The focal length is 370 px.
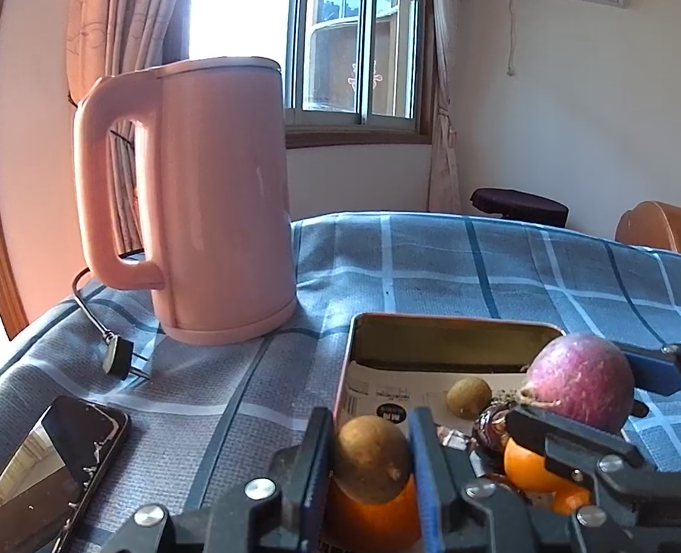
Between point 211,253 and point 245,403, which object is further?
point 211,253

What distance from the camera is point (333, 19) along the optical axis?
1446mm

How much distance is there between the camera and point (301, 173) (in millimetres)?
1409

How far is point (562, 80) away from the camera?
1895 millimetres

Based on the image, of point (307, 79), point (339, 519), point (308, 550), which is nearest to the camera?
point (308, 550)

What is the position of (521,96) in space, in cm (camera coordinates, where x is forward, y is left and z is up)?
(209.9, -118.1, 126.9)

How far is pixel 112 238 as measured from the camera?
0.23m

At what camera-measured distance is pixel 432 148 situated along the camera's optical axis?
231.4 centimetres

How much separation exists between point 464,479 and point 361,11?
205.0 centimetres

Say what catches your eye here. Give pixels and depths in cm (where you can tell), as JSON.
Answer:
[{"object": "small brown fruit", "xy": [372, 465], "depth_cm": 9.3}, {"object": "phone", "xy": [42, 510]}, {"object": "pink tin tray", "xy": [445, 328], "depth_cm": 24.2}, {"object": "pink kettle", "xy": [211, 201], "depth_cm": 26.5}, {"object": "orange", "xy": [375, 529], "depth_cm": 11.7}, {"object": "blue checked cloth", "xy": [503, 268], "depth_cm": 38.6}]

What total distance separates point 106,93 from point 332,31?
5.401 feet

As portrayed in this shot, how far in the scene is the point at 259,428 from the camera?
197mm

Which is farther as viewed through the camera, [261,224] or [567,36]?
[567,36]

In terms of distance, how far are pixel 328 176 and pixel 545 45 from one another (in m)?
1.84

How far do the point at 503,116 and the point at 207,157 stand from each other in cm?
252.5

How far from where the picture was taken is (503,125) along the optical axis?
224.1cm

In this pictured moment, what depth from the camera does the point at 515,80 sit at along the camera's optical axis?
2.08 m

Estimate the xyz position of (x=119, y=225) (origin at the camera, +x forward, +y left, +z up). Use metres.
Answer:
(0.762, 0.523, 0.134)
